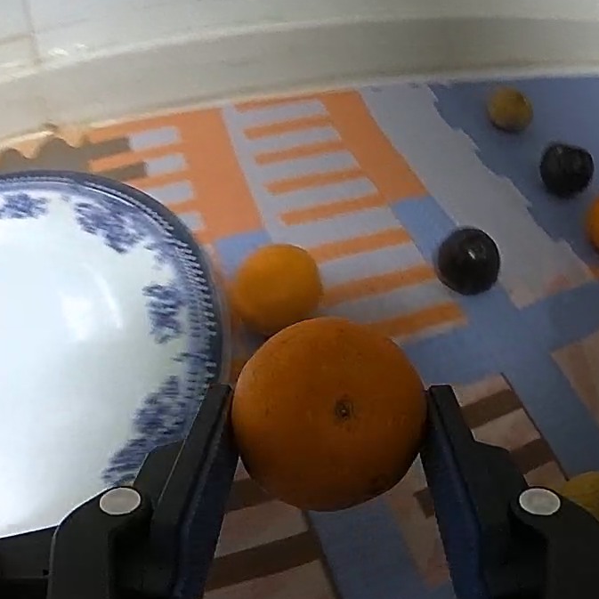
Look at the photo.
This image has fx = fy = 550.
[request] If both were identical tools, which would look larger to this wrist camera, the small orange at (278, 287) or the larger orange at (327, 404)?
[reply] The larger orange.
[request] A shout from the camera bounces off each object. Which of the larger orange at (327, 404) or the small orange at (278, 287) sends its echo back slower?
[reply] The small orange.
